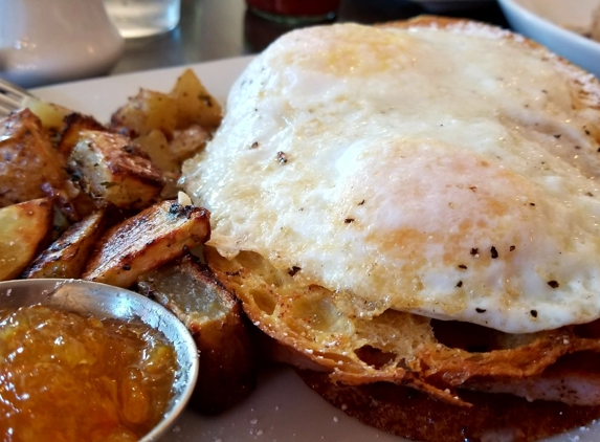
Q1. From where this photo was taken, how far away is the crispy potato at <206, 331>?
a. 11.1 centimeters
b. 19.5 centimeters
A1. b. 19.5 centimeters

